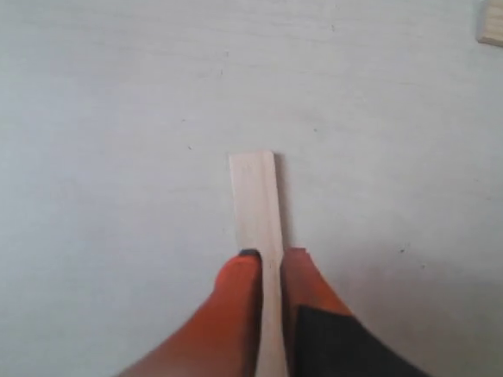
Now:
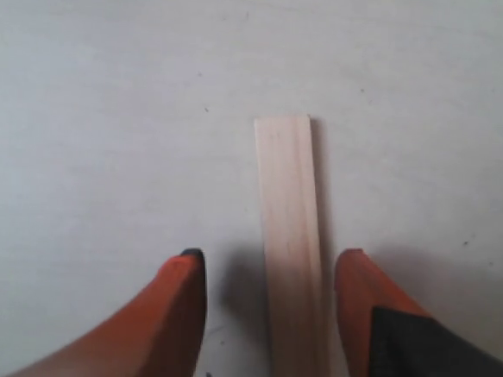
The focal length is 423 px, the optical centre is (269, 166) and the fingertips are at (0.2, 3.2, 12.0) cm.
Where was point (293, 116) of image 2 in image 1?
[260, 152]
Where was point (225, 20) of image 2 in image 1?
[202, 76]
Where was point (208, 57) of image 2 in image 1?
[189, 106]
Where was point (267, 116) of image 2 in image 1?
[238, 151]
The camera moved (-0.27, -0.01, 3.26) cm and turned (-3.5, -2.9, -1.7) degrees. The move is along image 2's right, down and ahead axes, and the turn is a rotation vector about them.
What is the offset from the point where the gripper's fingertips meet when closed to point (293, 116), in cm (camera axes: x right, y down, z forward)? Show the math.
Same point in image 1: (260, 152)
Lens distortion: small
With the camera's turn undone = (260, 152) rotated by (3.5, 2.9, 1.7) degrees = (282, 126)
Parallax in x = 282 - 293 = -11 px
Pixels from centre = 282 - 269 = 13 px
Depth = (focal length * move right - pixels from centre * move ahead) / parallax = (423 * (-0.27) - 13 * 3.26) / (-11) = (-114.21 - 42.38) / (-11) = -156.59 / (-11) = 14.2 cm
Right of the camera = (x - centre x) * depth / focal length = (293 - 269) * 14.2 / 423 = 0.8 cm
Down from the camera = (y - centre y) * depth / focal length = (116 - 166) * 14.2 / 423 = -1.7 cm
Offset = (right, down, depth) - fingertips = (0.8, -1.7, 14.2) - (0.2, 3.2, 12.0) = (0.6, -4.9, 2.2) cm
Between the fingers? no
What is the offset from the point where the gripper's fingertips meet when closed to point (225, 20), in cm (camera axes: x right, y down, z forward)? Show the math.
Same point in image 1: (202, 76)
Lens distortion: small
With the camera's turn undone = (202, 76) rotated by (3.5, 2.9, 1.7) degrees = (226, 48)
Parallax in y = 48 - 20 = 28 px
Pixels from centre = 48 - 166 = -118 px
Depth = (focal length * move down - pixels from centre * move ahead) / parallax = (423 * (-0.01) - (-118) * 3.26) / 28 = (-4.23 - (-384.68)) / 28 = 380.45 / 28 = 13.6 cm
Right of the camera = (x - centre x) * depth / focal length = (225 - 269) * 13.6 / 423 = -1.4 cm
Down from the camera = (y - centre y) * depth / focal length = (20 - 166) * 13.6 / 423 = -4.7 cm
Offset = (right, down, depth) - fingertips = (-1.4, -4.7, 13.6) - (0.2, 3.2, 12.0) = (-1.6, -7.9, 1.6) cm
Between the fingers? no
